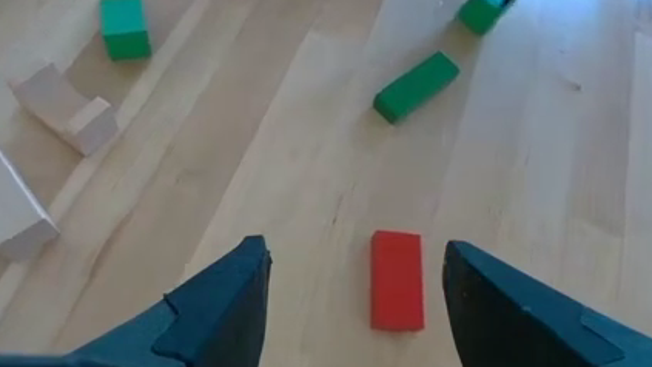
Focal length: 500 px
What is the distance between the camera and the surface at column 321, row 20?
A) 42.1 centimeters
B) 20.3 centimeters
A

What is the distance between the camera and the surface at column 600, row 352?
A) 6.2 centimeters
B) 0.7 centimeters
C) 3.0 centimeters
D) 1.4 centimeters
A

What is the distance between the camera and the red block @ column 398, row 279?
A) 32.2 centimeters
B) 67.4 centimeters
C) 97.6 centimeters
D) 46.6 centimeters
A

What is the distance between the camera and the surface at column 191, row 156?
A) 98.0 centimeters
B) 57.9 centimeters
C) 165.8 centimeters
D) 34.2 centimeters
D

What is the distance between the camera and the surface at column 117, row 60?
A) 36.4 centimeters
B) 20.8 centimeters
C) 11.8 centimeters
A

What is the distance between the camera and the surface at column 238, row 43?
A) 73.0 centimeters
B) 39.3 centimeters
B

